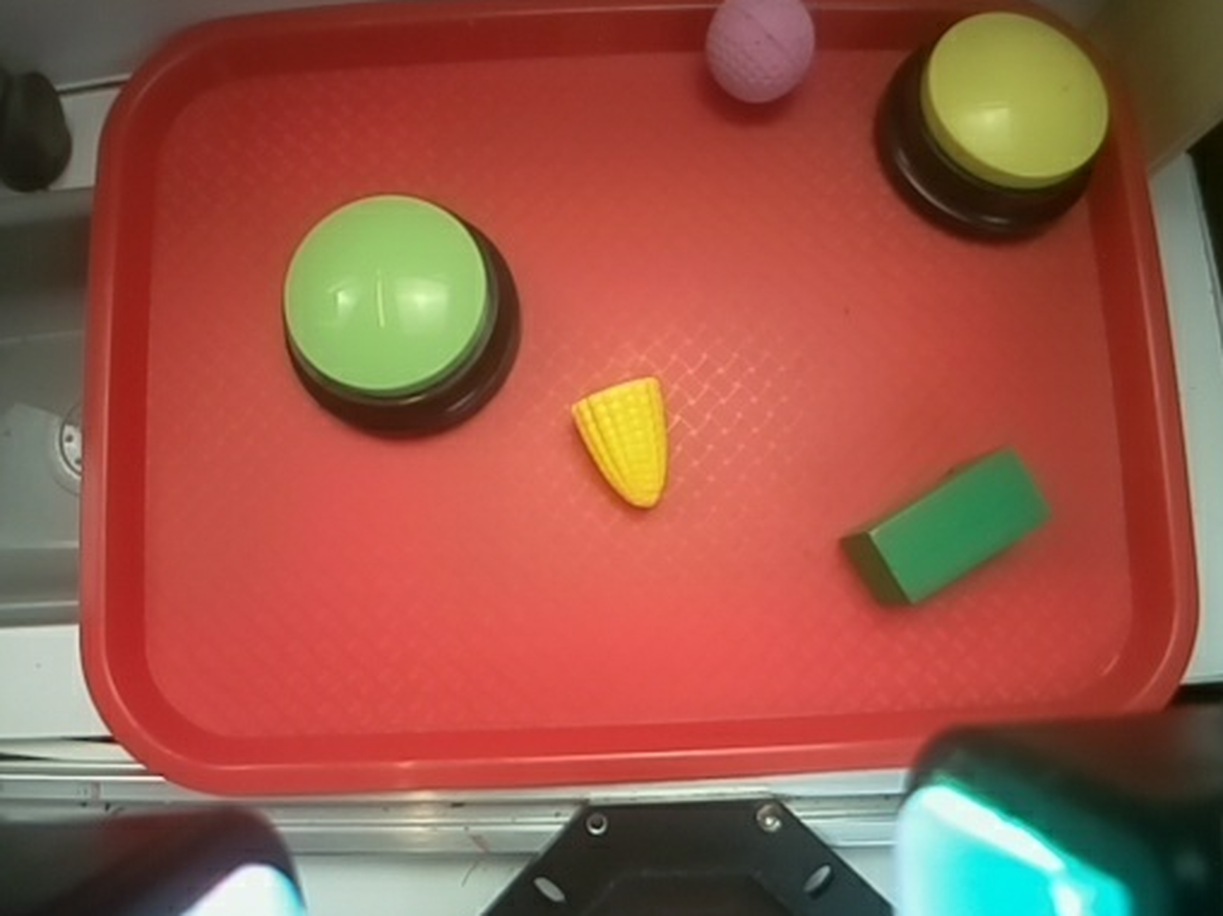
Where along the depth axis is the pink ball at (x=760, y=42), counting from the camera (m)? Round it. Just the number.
0.28

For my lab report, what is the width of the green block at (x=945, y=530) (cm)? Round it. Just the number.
3

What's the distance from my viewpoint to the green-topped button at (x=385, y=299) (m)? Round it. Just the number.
0.26

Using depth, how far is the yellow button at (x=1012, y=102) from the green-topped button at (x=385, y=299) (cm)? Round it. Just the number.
23

